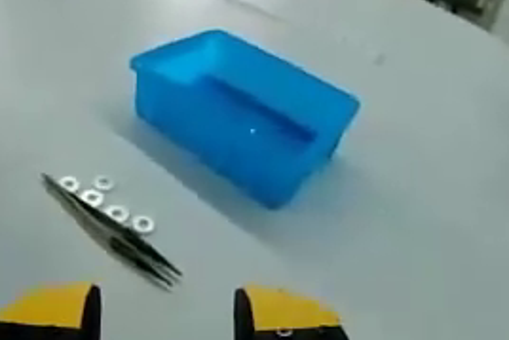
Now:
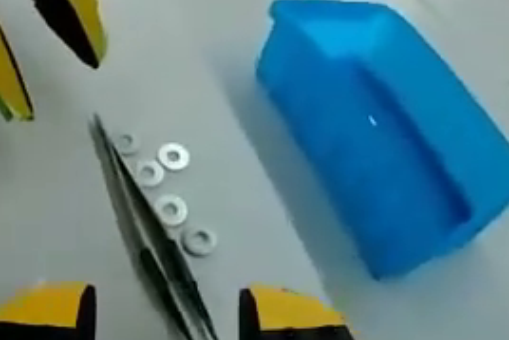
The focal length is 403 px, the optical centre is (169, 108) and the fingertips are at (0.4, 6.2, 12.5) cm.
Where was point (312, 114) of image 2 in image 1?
[184, 124]
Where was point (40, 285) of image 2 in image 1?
[41, 287]
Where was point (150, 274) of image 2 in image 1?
[122, 252]
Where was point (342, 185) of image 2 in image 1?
[220, 159]
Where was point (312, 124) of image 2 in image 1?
[187, 130]
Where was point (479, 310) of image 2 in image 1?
[364, 203]
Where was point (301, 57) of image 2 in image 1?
[164, 91]
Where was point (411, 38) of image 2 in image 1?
[241, 47]
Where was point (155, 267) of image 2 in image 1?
[122, 245]
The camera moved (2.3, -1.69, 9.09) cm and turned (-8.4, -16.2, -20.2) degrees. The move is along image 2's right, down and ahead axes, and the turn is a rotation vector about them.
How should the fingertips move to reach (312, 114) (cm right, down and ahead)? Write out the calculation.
In image 1: (184, 124)
Lens distortion: small
Without the rotation = (184, 124) rotated by (8.4, 16.2, 20.2) degrees = (304, 90)
Disparity in y = 90 − 114 = -24 px
Pixels from centre = 90 − 108 = -18 px
Depth = (focal length × move down − pixels from centre × move ahead) / disparity = (403 × (-1.69) − (-18) × 9.09) / (-24) = (-681.07 − (-163.62)) / (-24) = -517.45 / (-24) = 21.6 cm
Right of the camera ≈ 8.0 cm
Down from the camera ≈ 0.4 cm
From the fingertips = (right, down, depth) − fingertips = (8.0, 0.4, 21.6) − (0.4, 6.2, 12.5) = (7.6, -5.8, 9.1) cm
Between the fingers? no
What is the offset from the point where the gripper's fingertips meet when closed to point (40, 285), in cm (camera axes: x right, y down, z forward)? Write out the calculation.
In image 1: (41, 287)
Lens distortion: too large to triangulate
Depth ≈ 14.5 cm
Right of the camera ≈ -5.2 cm
Down from the camera ≈ 7.1 cm
From the fingertips = (right, down, depth) − fingertips = (-5.2, 7.1, 14.5) − (0.4, 6.2, 12.5) = (-5.6, 0.9, 2.0) cm
Between the fingers? no
